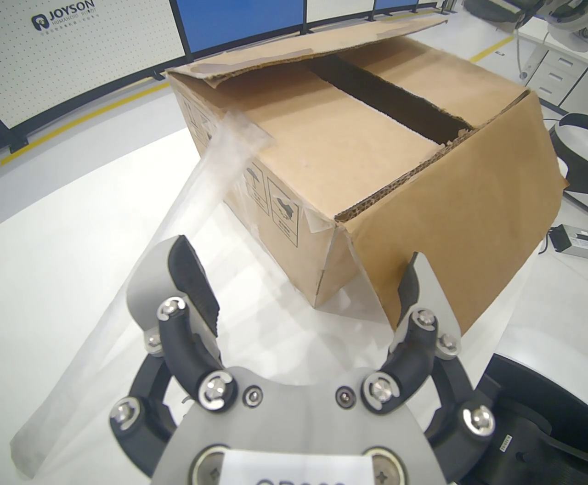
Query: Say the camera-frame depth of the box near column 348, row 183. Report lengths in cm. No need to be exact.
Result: 13 centimeters
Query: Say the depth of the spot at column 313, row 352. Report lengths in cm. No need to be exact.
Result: 23 centimeters
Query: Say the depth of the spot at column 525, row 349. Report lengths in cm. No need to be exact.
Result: 46 centimeters
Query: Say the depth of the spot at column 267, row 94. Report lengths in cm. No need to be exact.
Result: 19 centimeters
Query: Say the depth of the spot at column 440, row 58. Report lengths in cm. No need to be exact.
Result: 25 centimeters
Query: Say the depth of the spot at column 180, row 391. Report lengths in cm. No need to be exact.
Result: 20 centimeters
